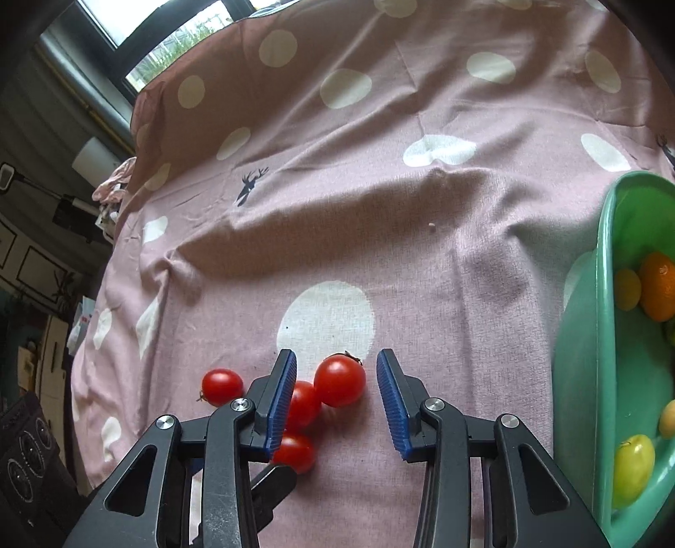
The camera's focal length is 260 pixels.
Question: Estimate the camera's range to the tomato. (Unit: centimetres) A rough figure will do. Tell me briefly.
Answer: In camera coordinates, the tomato has a depth of 13 centimetres.

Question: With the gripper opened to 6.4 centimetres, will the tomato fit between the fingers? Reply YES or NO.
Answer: YES

